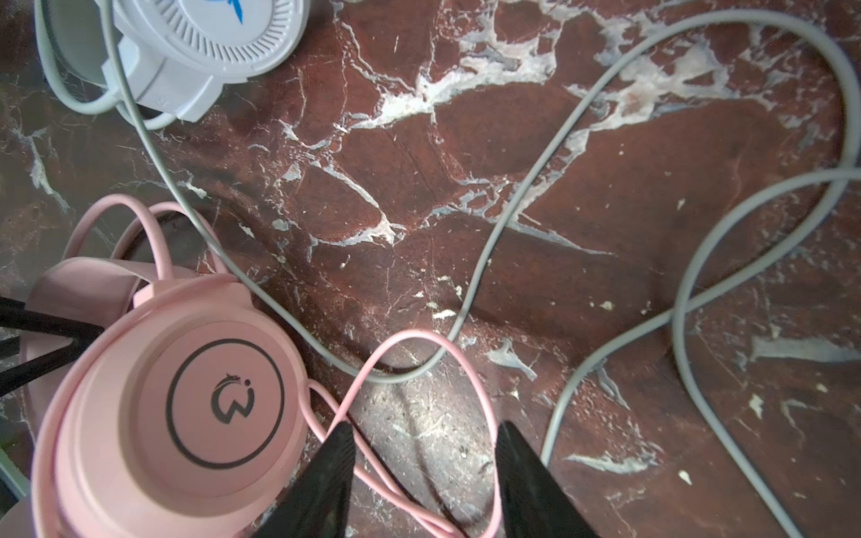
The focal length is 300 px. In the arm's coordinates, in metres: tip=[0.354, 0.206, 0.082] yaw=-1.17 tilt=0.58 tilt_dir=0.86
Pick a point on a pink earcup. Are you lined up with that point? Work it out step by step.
Pink earcup: at (186, 409)
Where the gripper would land: (455, 370)
Gap right in the picture ≈ -0.095 m
Gap up in the picture ≈ -0.002 m
Picture right, in the arm's axes = (cos(yaw), sin(yaw)) = (cos(-1.17), sin(-1.17)) = (0.390, -0.921)
Picture up, in the arm's axes = (-sin(yaw), cos(yaw)) = (0.921, 0.390)
Move = gap right * picture right + gap up * picture up = -0.095 * (0.390, -0.921) + (-0.002) * (0.921, 0.390) = (-0.039, 0.087) m
Goal = tip + move = (0.354, 0.206) + (-0.039, 0.087) = (0.315, 0.293) m
Distance to move = sqrt((-0.039)^2 + 0.087^2) = 0.095 m
Lined up (within 0.02 m)? 0.095 >= 0.02, so no
